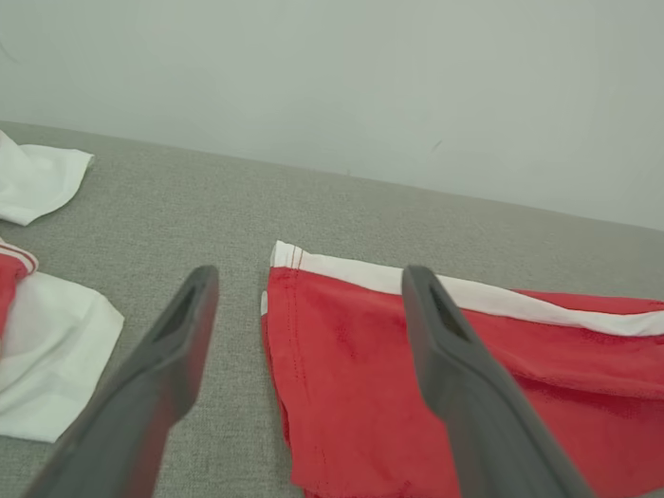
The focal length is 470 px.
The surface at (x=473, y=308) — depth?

Estimated at 11.6 inches.

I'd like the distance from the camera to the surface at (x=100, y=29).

It's roughly 19.6 inches from the lens.

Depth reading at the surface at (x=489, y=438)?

Roughly 2.7 inches from the viewpoint.

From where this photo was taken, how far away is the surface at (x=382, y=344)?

About 10.1 inches from the camera.

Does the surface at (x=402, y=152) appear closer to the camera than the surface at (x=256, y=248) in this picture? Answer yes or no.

No.

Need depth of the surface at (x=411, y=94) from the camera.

24.1 inches, roughly.

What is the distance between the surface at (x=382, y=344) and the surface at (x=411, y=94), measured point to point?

The distance is about 17.5 inches.

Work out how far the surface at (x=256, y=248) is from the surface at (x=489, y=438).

My estimate is 10.4 inches.

